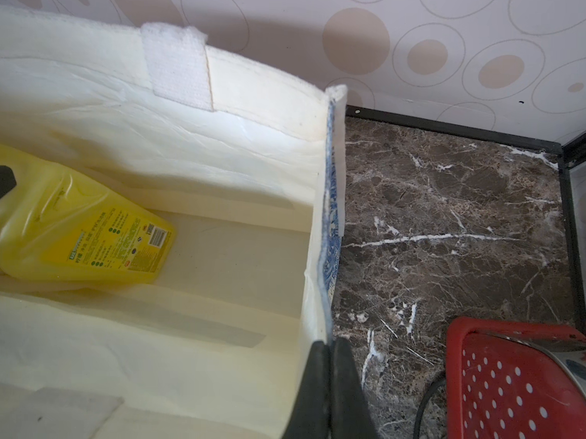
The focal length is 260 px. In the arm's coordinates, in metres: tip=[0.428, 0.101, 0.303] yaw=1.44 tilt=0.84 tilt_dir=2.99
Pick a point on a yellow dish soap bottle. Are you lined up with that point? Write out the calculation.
Yellow dish soap bottle: pixel (61, 229)
Going straight down, the gripper lands at: (326, 326)
Gap right in the picture ≈ -0.228 m
Gap up in the picture ≈ 0.074 m
Picture right, in the arm's axes = (cos(yaw), sin(yaw)) = (cos(1.44), sin(1.44)) = (0.130, 0.991)
Picture up, in the arm's axes = (-sin(yaw), cos(yaw)) = (-0.991, 0.130)
Move = gap right × picture right + gap up × picture up = -0.228 × (0.130, 0.991) + 0.074 × (-0.991, 0.130) = (-0.103, -0.216) m
New position = tip + move = (0.428, 0.101) + (-0.103, -0.216) = (0.325, -0.115) m
Length of the move = √((-0.103)² + (-0.216)²) = 0.239 m
Lined up (within 0.02 m)? 0.239 ≥ 0.02, so no
